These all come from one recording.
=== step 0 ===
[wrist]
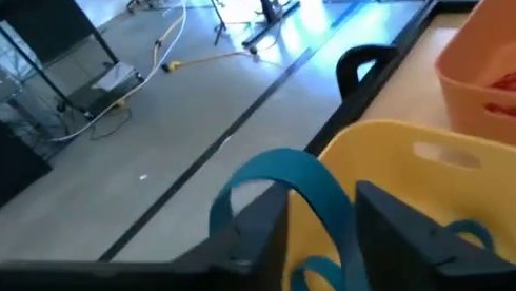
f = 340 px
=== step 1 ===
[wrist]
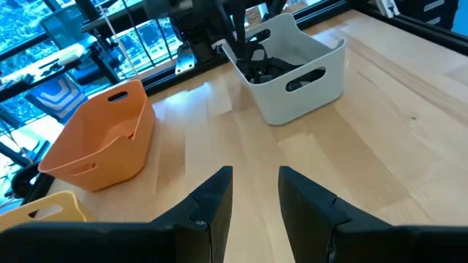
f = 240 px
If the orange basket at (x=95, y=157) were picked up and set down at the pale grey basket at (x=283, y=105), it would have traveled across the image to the right.
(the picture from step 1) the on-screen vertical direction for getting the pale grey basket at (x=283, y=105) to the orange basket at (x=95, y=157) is down
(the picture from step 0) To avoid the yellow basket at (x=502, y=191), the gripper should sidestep left.
